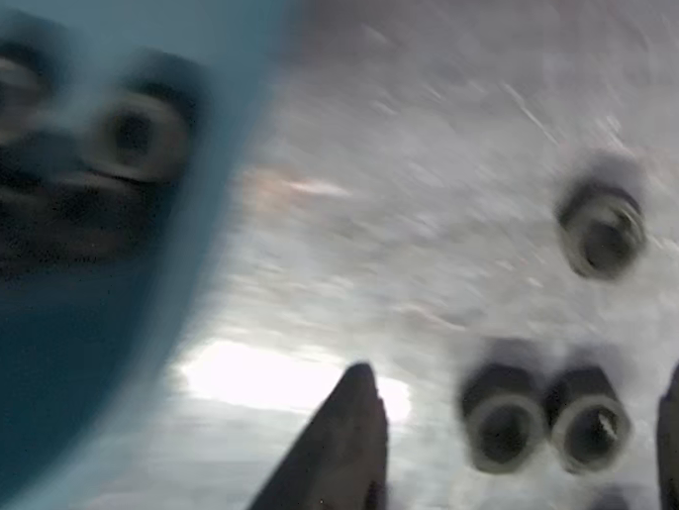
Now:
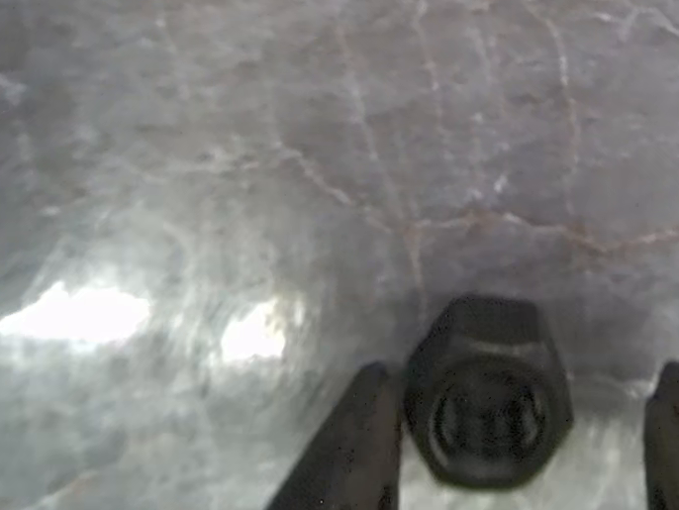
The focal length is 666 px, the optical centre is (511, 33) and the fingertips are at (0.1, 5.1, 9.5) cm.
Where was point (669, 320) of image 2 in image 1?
out of view
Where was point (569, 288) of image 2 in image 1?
[640, 184]
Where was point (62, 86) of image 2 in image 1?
[404, 41]
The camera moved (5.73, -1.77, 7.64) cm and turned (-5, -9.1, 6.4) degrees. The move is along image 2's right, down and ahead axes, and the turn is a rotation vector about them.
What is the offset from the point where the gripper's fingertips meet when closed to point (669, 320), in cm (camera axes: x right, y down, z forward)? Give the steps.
In image 1: out of view, so can't triangulate
Depth ~ 9.8 cm
Right of the camera ~ 2.3 cm
Down from the camera ~ 4.0 cm
From the fingertips = (right, down, depth) - fingertips = (2.3, 4.0, 9.8) - (0.1, 5.1, 9.5) = (2.2, -1.1, 0.3) cm
If I closed now, would that point be between the fingertips? maybe
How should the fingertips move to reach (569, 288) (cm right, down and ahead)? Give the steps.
In image 1: (640, 184)
Lens distortion: small
Corrected for the turn = (640, 184) rotated by (5, 9.1, -6.4) degrees = (765, 108)
Shift in x = 765 - 569 = 196 px
Pixels from centre = 765 - 511 = 254 px
Depth = (focal length * move right - pixels from centre * move ahead) / shift = (666 * 5.73 - 254 * 7.64) / 196 = (3816.18 - 1940.56) / 196 = 1875.62 / 196 = 9.6 cm
Right of the camera ~ 0.8 cm
Down from the camera ~ 3.4 cm
From the fingertips = (right, down, depth) - fingertips = (0.8, 3.4, 9.6) - (0.1, 5.1, 9.5) = (0.7, -1.7, 0.1) cm
If I closed now, would that point be between the fingertips? maybe
